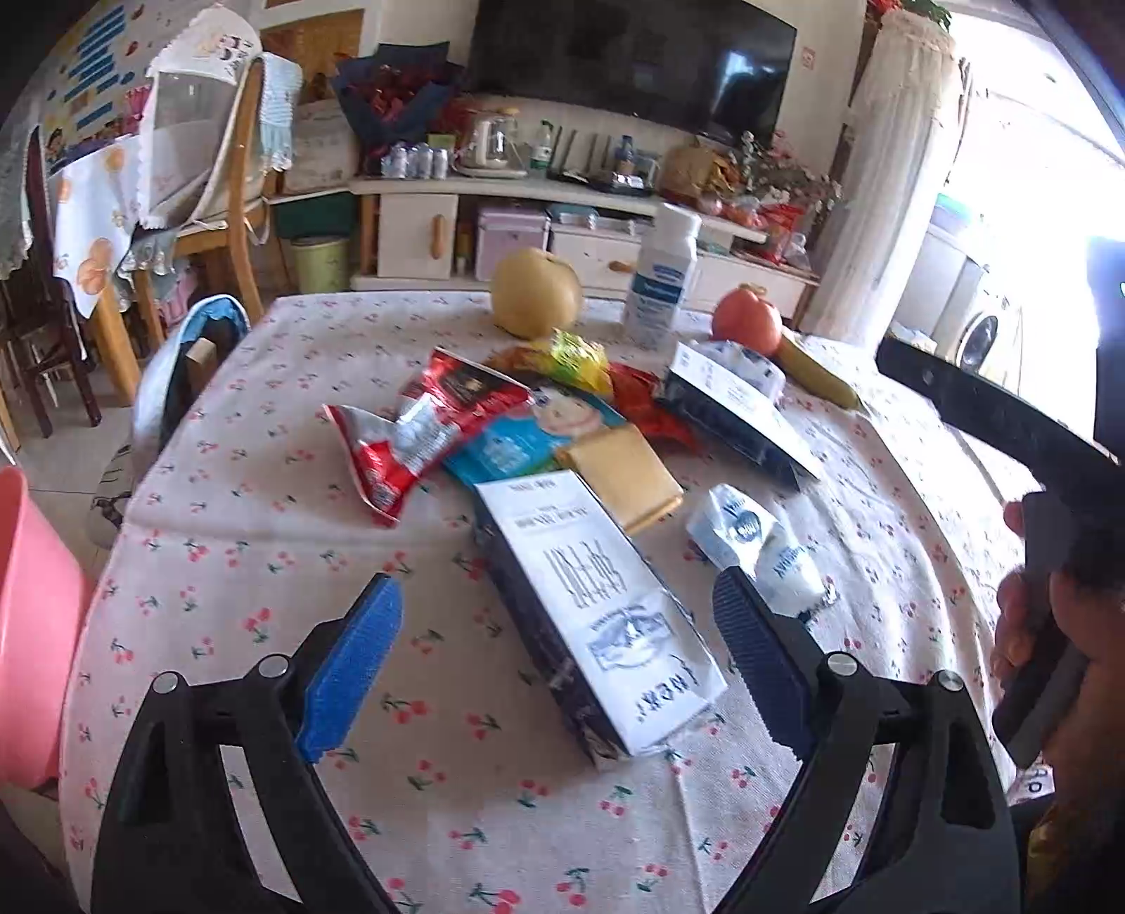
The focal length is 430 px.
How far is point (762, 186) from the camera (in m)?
1.342
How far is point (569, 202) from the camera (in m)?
1.241
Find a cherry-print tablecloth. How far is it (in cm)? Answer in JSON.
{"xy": [232, 520], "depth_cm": 18.6}
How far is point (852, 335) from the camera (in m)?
1.501
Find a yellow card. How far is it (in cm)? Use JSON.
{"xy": [621, 467], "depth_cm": 24.1}
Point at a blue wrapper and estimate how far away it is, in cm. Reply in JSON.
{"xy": [521, 436], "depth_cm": 24.7}
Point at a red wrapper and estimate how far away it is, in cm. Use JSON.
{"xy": [429, 429], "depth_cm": 22.9}
